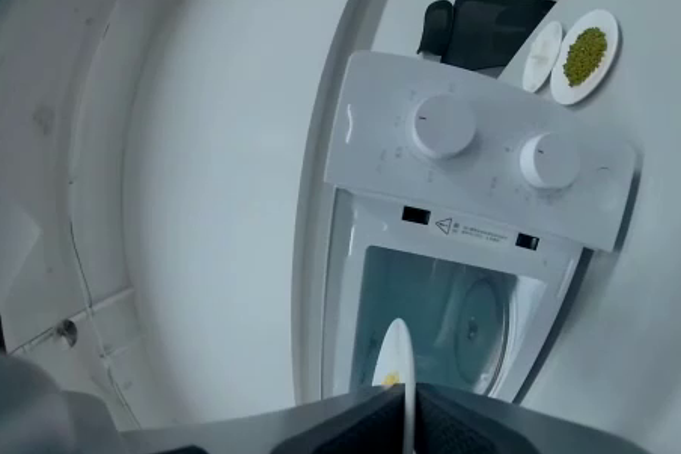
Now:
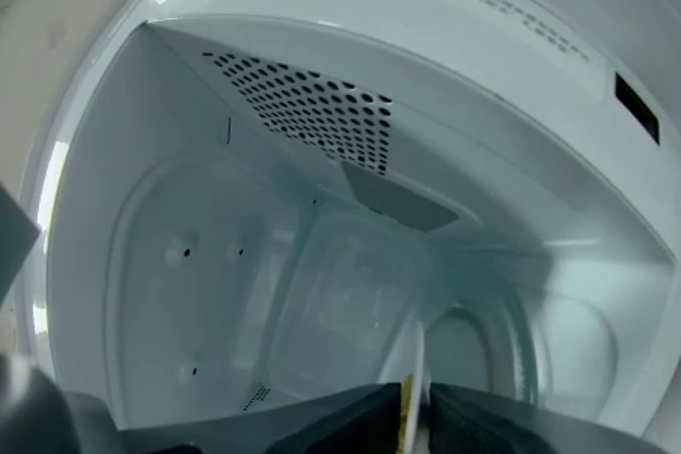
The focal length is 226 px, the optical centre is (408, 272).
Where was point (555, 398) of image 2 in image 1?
[514, 322]
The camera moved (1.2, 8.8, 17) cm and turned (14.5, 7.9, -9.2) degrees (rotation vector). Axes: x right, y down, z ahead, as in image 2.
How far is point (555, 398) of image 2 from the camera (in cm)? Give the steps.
Match in image 1: (514, 322)
Lens distortion: too large to triangulate
Estimated depth ≈ 8.6 cm
